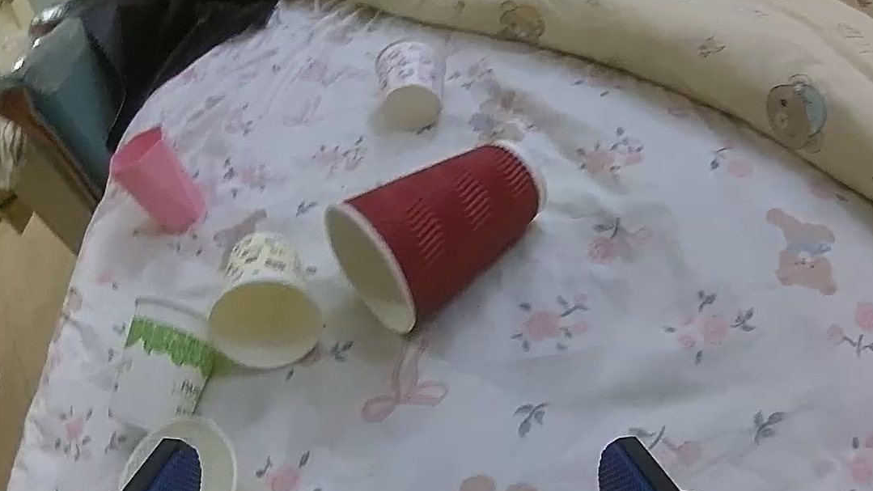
### Is the red ribbed cup at pixel 412,241 the wrong answer to 'which is more to the left in this image, the red ribbed cup at pixel 412,241 or the white paper cup at pixel 264,321?'
Yes.

### Would turning the camera to the left make the white paper cup at pixel 264,321 drift toward the edge of the frame?
No.

